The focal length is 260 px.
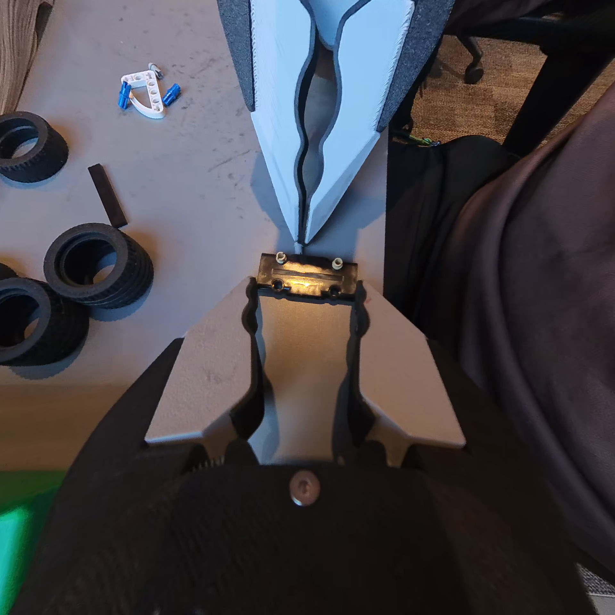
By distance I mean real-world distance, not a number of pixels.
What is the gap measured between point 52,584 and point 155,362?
0.049 meters

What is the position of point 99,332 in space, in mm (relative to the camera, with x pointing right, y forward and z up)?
(-117, 145, -14)

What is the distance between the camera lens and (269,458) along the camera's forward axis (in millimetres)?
132

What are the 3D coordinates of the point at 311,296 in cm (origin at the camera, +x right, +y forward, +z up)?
(0.2, 14.9, 0.6)

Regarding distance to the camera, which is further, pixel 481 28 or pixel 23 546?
pixel 481 28

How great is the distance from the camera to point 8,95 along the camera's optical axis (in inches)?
6.87

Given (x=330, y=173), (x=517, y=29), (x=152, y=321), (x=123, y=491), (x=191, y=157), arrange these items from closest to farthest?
(x=123, y=491) < (x=330, y=173) < (x=152, y=321) < (x=191, y=157) < (x=517, y=29)

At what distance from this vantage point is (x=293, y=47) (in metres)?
0.105

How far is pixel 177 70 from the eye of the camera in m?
0.190

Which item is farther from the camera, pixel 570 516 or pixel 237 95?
pixel 237 95

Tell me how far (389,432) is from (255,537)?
37 mm

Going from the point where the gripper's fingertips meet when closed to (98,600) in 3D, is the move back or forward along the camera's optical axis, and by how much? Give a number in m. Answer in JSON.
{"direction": "back", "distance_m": 0.115}

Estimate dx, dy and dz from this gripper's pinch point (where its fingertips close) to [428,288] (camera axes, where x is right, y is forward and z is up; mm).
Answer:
(108, 78, 2)

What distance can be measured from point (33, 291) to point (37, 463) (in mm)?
86

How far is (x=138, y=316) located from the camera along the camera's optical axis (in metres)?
0.148

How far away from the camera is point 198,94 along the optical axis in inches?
7.31

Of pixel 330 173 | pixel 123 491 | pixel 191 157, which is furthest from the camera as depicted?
pixel 191 157

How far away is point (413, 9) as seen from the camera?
9.5cm

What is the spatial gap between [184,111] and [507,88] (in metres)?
1.505

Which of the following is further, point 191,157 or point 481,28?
point 481,28

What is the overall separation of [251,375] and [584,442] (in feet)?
0.566

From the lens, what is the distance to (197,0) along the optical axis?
0.681 feet

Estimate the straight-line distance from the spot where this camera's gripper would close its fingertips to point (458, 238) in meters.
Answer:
0.143

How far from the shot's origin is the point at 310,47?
10.5cm

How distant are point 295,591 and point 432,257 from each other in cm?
24.1

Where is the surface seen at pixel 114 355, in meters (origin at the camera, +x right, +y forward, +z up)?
(-0.107, 0.142, -0.027)

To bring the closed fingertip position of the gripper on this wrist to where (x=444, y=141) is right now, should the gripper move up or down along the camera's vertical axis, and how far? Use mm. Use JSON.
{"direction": "up", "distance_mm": 640}
